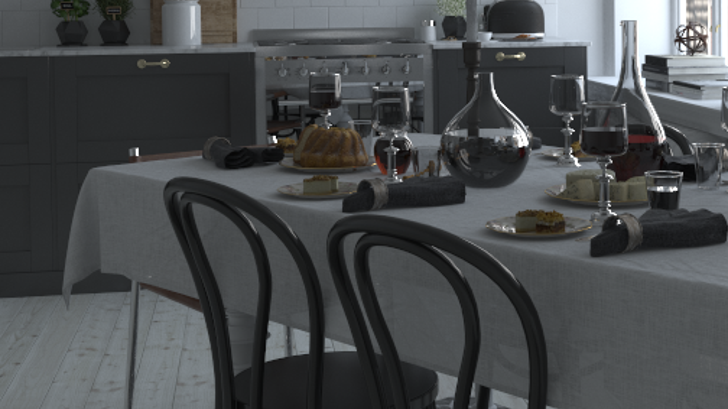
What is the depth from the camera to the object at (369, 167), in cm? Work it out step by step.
Edges: (280, 163), (377, 170)
Real span across the view ≈ 23.1 cm
Apparent span = √((377 − 280)² + (170 − 163)²) = 97 px
Focal length ≈ 1280 px
Depth = focal length × real span / apparent span = 1280 × 23.1 / 97 = 304.8 cm
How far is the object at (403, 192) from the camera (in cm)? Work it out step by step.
Edges: (342, 200), (465, 190)
Real span across the view ≈ 23.8 cm
Apparent span = √((465 − 342)² + (200 − 190)²) = 123 px
Depth = focal length × real span / apparent span = 1280 × 23.8 / 123 = 247.7 cm
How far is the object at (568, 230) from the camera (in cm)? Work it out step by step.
Edges: (485, 227), (590, 229)
Real span across the view ≈ 18.0 cm
Apparent span = √((590 − 485)² + (229 − 227)²) = 105 px
Depth = focal length × real span / apparent span = 1280 × 18.0 / 105 = 219.4 cm
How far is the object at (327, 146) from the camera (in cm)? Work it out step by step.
Edges: (293, 154), (369, 156)
Real span across the view ≈ 18.1 cm
Apparent span = √((369 − 293)² + (156 − 154)²) = 76 px
Depth = focal length × real span / apparent span = 1280 × 18.1 / 76 = 304.8 cm
